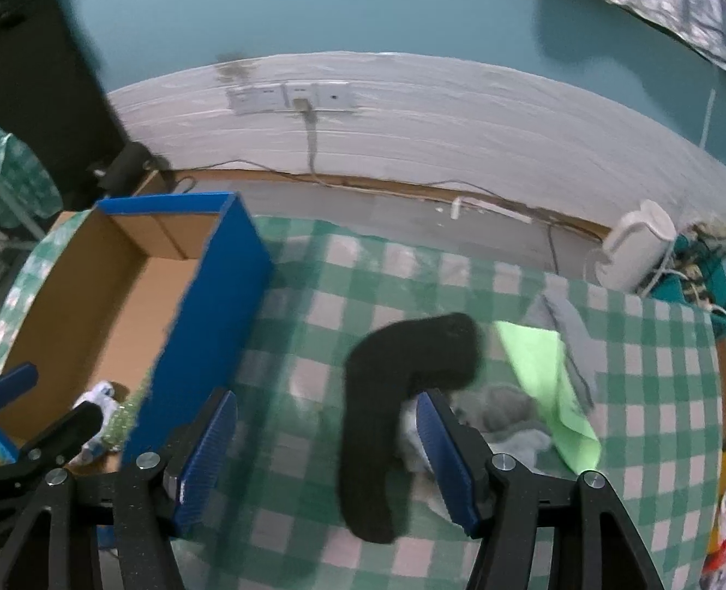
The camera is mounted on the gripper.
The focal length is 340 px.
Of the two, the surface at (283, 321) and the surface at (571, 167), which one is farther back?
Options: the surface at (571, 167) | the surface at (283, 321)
the surface at (571, 167)
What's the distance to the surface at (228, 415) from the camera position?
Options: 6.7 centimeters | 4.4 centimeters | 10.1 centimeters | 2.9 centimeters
10.1 centimeters
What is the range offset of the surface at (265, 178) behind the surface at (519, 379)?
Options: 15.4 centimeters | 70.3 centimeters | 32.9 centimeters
70.3 centimeters
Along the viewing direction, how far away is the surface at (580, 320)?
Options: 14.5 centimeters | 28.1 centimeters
28.1 centimeters
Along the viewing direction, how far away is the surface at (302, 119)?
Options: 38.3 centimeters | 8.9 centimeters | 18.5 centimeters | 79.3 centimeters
79.3 centimeters
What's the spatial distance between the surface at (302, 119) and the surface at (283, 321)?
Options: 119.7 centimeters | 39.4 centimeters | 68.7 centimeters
68.7 centimeters
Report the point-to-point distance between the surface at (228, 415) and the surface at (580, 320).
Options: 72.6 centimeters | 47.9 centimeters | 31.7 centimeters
31.7 centimeters
